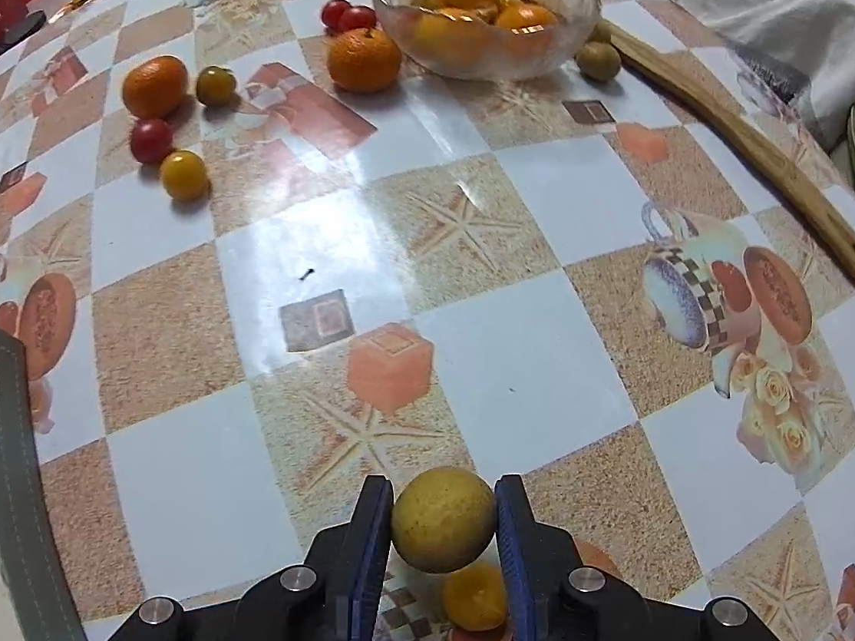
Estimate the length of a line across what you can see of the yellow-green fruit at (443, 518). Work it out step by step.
Actual size ≈ 2.5 cm
Opposite edges: (443, 467), (443, 572)
Size in the image = 572 - 467 = 105 px
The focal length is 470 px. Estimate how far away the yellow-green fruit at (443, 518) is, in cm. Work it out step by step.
Distance = focal length · actual size / size in the image = 470 · 2.5 / 105 = 11.2 cm
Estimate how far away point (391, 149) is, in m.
0.195
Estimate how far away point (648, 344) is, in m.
0.173
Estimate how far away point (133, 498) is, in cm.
14.0
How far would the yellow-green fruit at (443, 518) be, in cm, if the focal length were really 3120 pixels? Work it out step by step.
Distance = focal length · actual size / size in the image = 3120 · 2.5 / 105 = 74.3 cm
